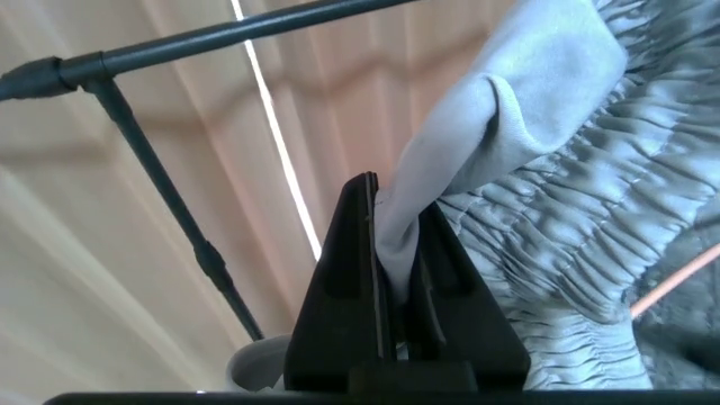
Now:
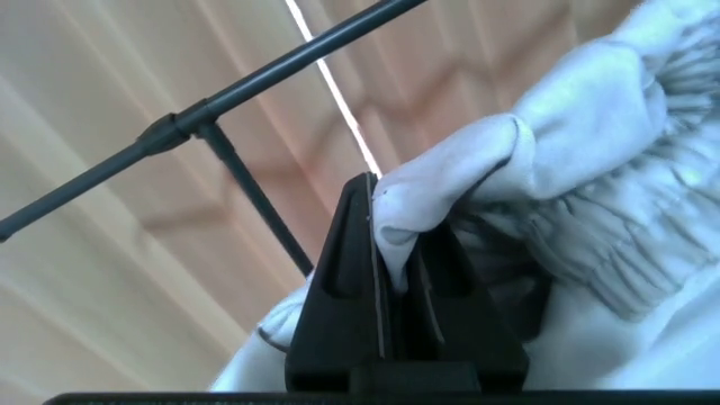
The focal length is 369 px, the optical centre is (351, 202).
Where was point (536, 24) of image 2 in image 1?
[454, 40]
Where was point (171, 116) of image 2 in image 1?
[55, 61]
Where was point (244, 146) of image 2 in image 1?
[140, 91]
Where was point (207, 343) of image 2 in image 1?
[69, 285]
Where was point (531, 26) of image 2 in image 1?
[450, 41]
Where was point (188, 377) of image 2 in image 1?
[40, 318]
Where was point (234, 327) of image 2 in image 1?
[104, 273]
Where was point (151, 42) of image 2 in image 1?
out of view
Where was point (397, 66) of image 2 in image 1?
[321, 46]
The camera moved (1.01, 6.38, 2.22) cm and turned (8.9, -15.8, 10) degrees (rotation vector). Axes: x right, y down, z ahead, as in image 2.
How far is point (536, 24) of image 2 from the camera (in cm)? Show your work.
Match in image 1: (454, 40)
Lens distortion: small
With the camera's turn undone = (454, 40) rotated by (-8.9, 15.8, -10) degrees = (537, 66)
Disparity in y = 66 - 24 = 42 px
Pixels from centre = 66 - 202 = -136 px
Depth = (focal length * move down - pixels from centre * move ahead) / disparity = (369 * 6.38 - (-136) * 2.22) / 42 = (2354.22 - (-301.92)) / 42 = 2656.14 / 42 = 63.2 cm
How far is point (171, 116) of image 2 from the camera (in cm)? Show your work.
Match in image 1: (55, 61)
Lens distortion: small
With the camera's turn undone = (55, 61) rotated by (-8.9, 15.8, -10) degrees = (190, 175)
Disparity in y = 175 - 116 = 59 px
Pixels from centre = 175 - 202 = -27 px
Depth = (focal length * move down - pixels from centre * move ahead) / disparity = (369 * 6.38 - (-27) * 2.22) / 59 = (2354.22 - (-59.94)) / 59 = 2414.16 / 59 = 40.9 cm
